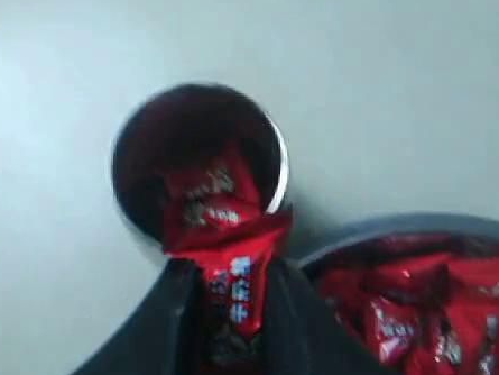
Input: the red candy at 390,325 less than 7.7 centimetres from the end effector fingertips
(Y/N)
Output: N
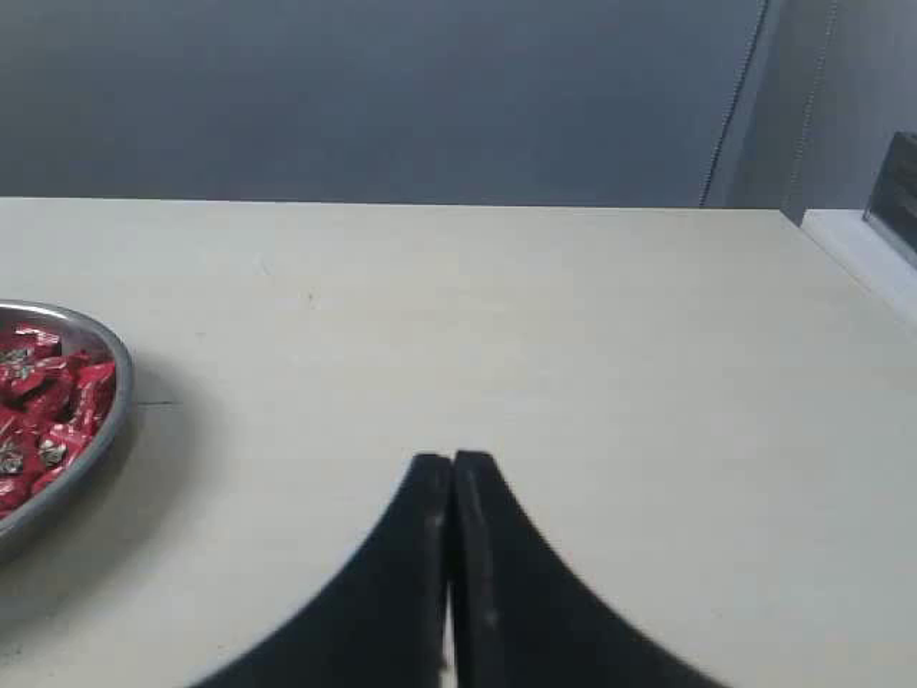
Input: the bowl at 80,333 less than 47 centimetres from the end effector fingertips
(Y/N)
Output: Y
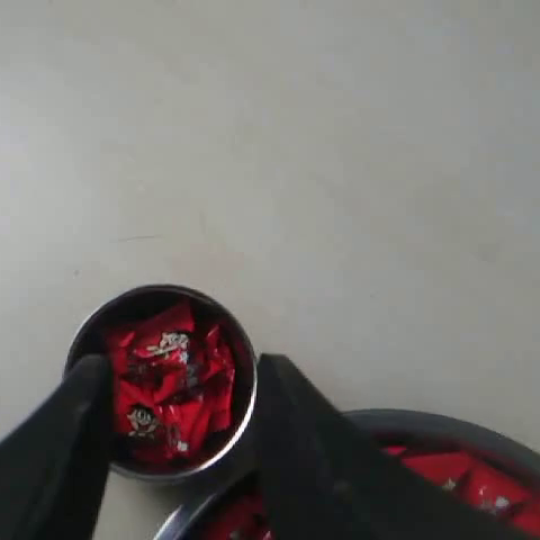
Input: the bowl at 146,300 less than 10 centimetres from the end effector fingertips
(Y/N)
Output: Y
